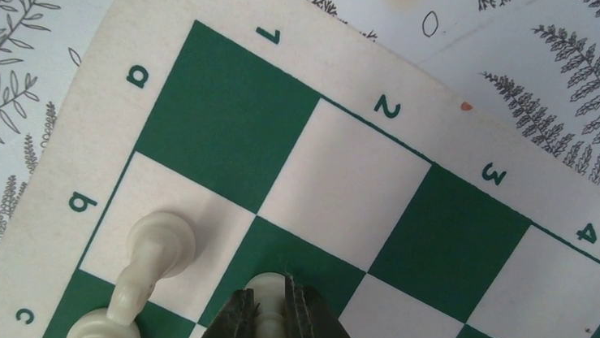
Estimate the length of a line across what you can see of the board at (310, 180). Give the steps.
Actual size ≈ 15.7 cm
Edge pixels: (31, 180), (585, 180)
Size in pixels = 585 - 31 = 554 px
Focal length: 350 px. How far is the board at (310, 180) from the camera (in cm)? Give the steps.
Depth = focal length · actual size / size in pixels = 350 · 15.7 / 554 = 9.9 cm
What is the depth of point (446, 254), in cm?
10.3
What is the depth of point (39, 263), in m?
0.096
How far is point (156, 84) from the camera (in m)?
0.090
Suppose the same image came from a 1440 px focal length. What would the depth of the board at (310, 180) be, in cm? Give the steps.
Depth = focal length · actual size / size in pixels = 1440 · 15.7 / 554 = 40.8 cm
